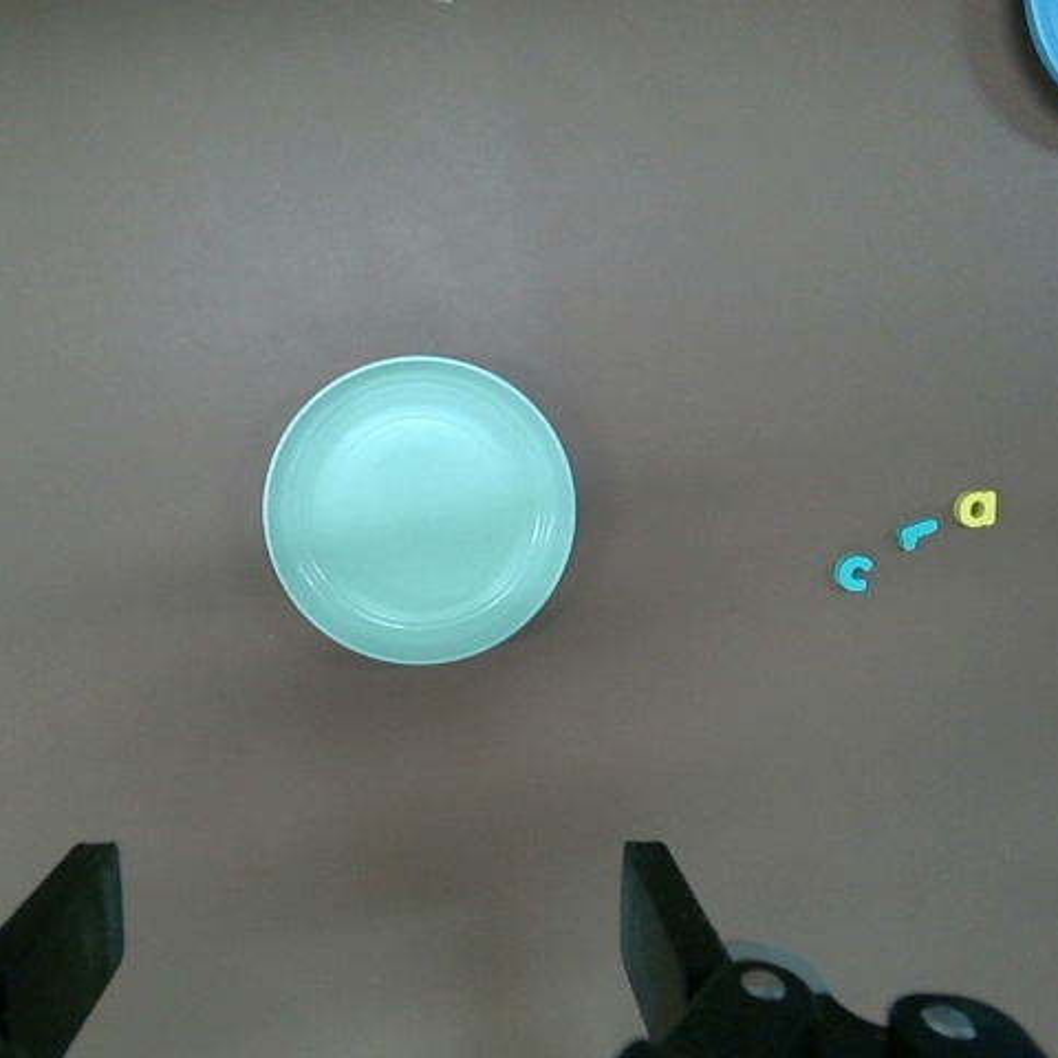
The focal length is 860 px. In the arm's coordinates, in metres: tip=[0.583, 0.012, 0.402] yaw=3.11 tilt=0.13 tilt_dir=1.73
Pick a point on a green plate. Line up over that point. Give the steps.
Green plate: at (422, 510)
Going straight down, the gripper lands at: (396, 500)
Gap right in the picture ≈ 0.017 m
Gap up in the picture ≈ -0.006 m
Picture right, in the arm's axes = (cos(yaw), sin(yaw)) = (cos(3.11), sin(3.11)) = (-1.000, 0.032)
Picture up, in the arm's axes = (-sin(yaw), cos(yaw)) = (-0.032, -1.000)
Move = gap right × picture right + gap up × picture up = 0.017 × (-1.000, 0.032) + (-0.006) × (-0.032, -1.000) = (-0.017, 0.007) m
Target = tip + move = (0.583, 0.012) + (-0.017, 0.007) = (0.566, 0.019) m
Length of the move = √((-0.017)² + 0.007²) = 0.018 m
Lined up to begin with (within 0.02 m)? 0.018 < 0.02, so yes
